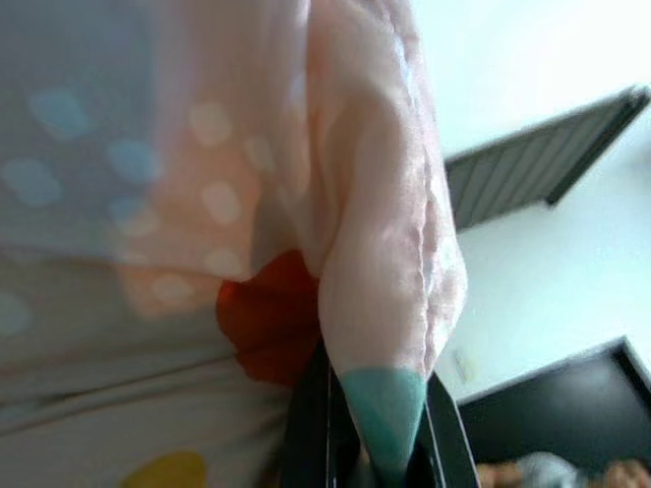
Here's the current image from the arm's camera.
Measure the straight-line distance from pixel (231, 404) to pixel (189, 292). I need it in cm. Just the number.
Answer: 2.8
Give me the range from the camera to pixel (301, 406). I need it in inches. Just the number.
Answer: 2.8
